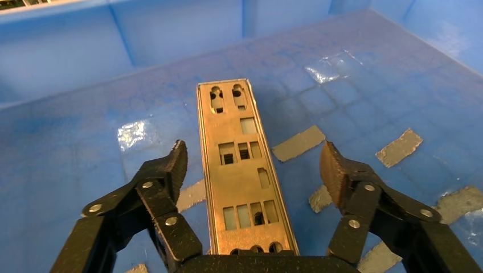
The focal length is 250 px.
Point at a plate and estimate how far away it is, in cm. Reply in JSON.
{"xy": [242, 176], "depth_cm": 15.9}
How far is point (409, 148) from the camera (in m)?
0.199
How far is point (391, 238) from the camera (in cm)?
10.6
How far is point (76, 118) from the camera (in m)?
0.218
